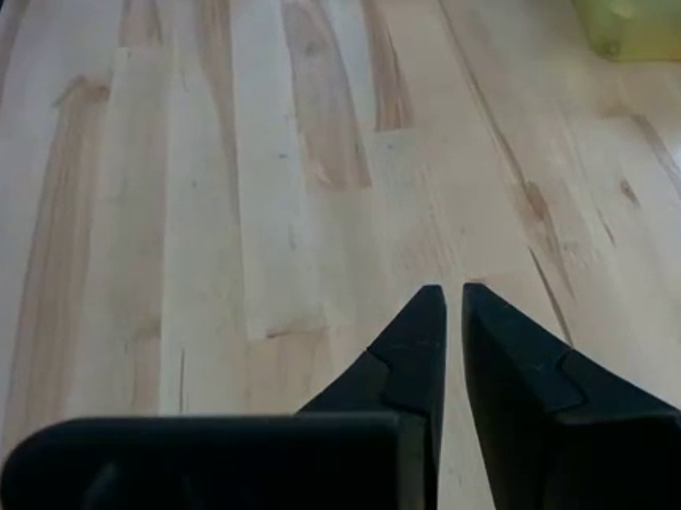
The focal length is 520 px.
Q1. How far vertically does the yellow tray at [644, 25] sit from the gripper's forward line, in the gripper's own frame?
(A) down 6.3 cm
(B) up 6.3 cm
A1. (B)

Q2. Still short of the yellow tray after the jaws advance 61 cm straight ahead?
(A) Yes
(B) No
A2. (B)

Q3. Need the left-right offset of the yellow tray wrt the fingertips.
(A) right 16.7 cm
(B) left 16.7 cm
A3. (A)

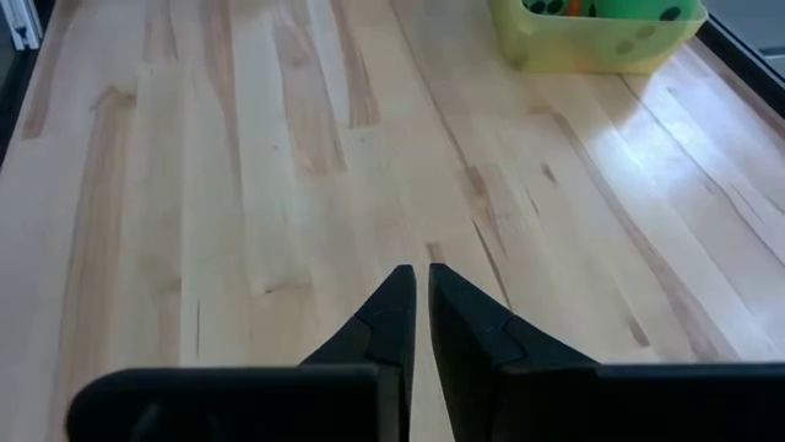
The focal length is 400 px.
Q4. How far vertically does the yellow tray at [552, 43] sit from the gripper's forward line, in the gripper's own frame?
(A) up 7.9 cm
(B) down 7.9 cm
A4. (A)

Q5. Still short of the yellow tray after the jaws advance 20 cm straight ahead?
(A) Yes
(B) No
A5. (A)

Q6. Need the left-right offset of the yellow tray wrt the fingertips.
(A) right 14.7 cm
(B) left 14.7 cm
A6. (A)

